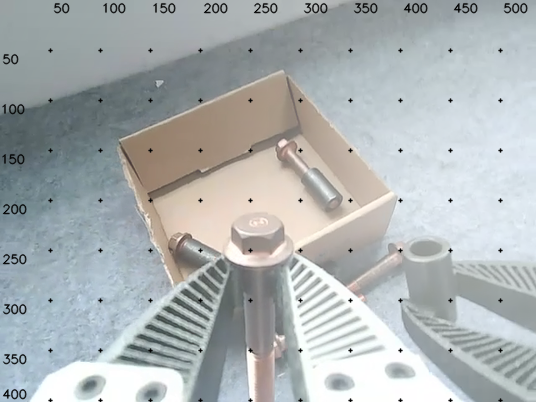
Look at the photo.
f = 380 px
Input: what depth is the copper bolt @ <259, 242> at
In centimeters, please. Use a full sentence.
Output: Measured from the camera, the copper bolt @ <259, 242> is 11.4 centimeters away.
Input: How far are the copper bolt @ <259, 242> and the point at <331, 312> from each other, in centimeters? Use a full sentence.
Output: The Euclidean distance from the copper bolt @ <259, 242> to the point at <331, 312> measures 3.0 centimeters.
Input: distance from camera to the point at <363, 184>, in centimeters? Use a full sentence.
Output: In camera coordinates, the point at <363, 184> has a depth of 28.1 centimeters.
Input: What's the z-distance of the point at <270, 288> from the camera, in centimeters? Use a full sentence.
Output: The point at <270, 288> lies at roughly 12.0 centimeters from the camera.
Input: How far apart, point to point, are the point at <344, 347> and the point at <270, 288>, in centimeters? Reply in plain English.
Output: Straight-line distance, the point at <344, 347> to the point at <270, 288>: 3.9 centimeters.
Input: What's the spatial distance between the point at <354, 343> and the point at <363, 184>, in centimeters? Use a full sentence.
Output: The Euclidean distance from the point at <354, 343> to the point at <363, 184> measures 20.6 centimeters.
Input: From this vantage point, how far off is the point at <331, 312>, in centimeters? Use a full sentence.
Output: The point at <331, 312> is at a depth of 9.5 centimeters.
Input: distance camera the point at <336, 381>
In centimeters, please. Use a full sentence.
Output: The distance between the lens and the point at <336, 381> is 7.5 centimeters.
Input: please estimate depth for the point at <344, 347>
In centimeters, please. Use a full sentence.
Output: The distance between the lens and the point at <344, 347> is 8.5 centimeters.
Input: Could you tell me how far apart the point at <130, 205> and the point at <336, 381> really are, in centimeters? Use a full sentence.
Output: The real-world distance between the point at <130, 205> and the point at <336, 381> is approximately 28.5 centimeters.
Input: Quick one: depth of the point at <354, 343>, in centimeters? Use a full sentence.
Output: Measured from the camera, the point at <354, 343> is 8.6 centimeters away.
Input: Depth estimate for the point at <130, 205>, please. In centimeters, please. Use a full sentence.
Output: The distance between the camera and the point at <130, 205> comes out to 32.6 centimeters.
